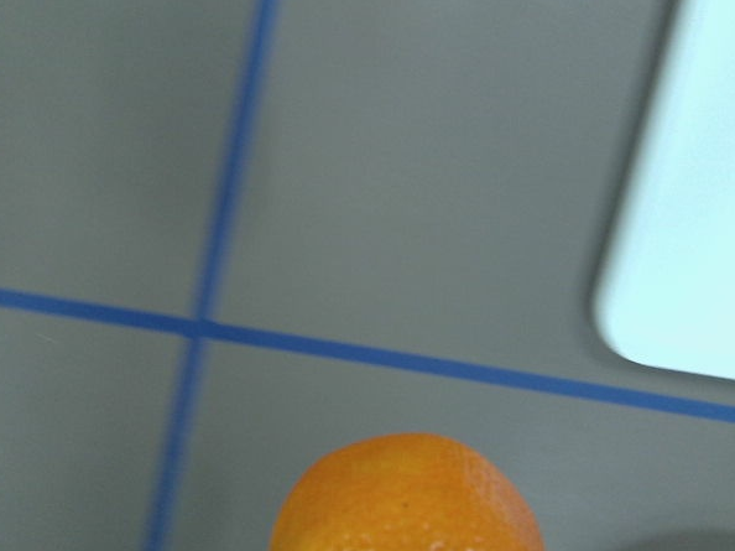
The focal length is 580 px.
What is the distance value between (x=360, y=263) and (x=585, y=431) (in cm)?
16.7

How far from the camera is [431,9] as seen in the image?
30.3 centimetres

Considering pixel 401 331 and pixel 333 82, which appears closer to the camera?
pixel 333 82

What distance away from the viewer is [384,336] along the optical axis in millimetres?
325

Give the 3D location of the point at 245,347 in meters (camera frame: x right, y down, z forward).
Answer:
(-0.068, 0.040, 0.321)

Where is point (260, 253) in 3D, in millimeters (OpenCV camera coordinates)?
(-59, -12, 315)

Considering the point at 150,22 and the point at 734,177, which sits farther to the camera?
the point at 734,177

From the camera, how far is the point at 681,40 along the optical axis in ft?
1.018

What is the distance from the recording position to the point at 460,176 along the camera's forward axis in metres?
0.315

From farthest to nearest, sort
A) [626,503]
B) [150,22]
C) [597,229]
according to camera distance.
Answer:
[626,503] → [597,229] → [150,22]

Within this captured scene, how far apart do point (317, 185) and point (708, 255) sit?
0.737 feet

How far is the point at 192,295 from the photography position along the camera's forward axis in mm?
316

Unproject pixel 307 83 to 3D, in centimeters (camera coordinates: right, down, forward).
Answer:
(-3.2, -10.1, 30.4)

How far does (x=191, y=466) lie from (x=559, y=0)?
32.6cm

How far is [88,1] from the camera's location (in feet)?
0.958

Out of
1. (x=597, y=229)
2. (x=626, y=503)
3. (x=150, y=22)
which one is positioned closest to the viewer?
(x=150, y=22)

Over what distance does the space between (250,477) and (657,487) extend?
244 mm

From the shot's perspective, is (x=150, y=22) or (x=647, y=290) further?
(x=647, y=290)

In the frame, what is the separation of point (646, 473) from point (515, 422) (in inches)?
3.50

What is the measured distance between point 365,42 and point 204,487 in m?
0.263

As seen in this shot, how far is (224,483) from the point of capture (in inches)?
13.02

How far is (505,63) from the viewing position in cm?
30.8

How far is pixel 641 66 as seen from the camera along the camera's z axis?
312mm
